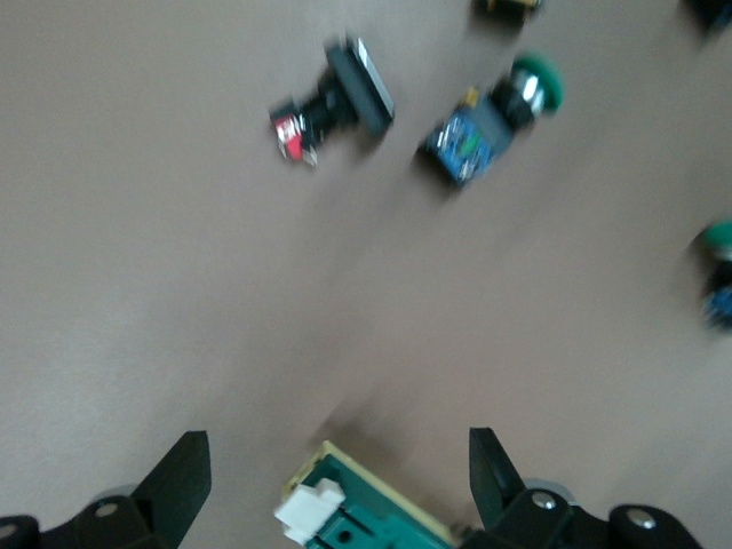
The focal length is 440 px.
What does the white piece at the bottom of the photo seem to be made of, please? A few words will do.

It looks like plastic.

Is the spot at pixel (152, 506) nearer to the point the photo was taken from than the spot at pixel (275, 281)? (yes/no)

Yes

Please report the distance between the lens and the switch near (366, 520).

25.3 cm

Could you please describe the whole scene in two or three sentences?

Several small electrical-looking parts, some with green round caps and blue bodies, are scattered on a plain greyish-beige surface. A teal and cream part with a white piece on it sits at the bottom, between two dark gripper fingers. The picture is somewhat blurry, and a few of the parts are cut off by its edges.

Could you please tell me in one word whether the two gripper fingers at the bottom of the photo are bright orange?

Black.

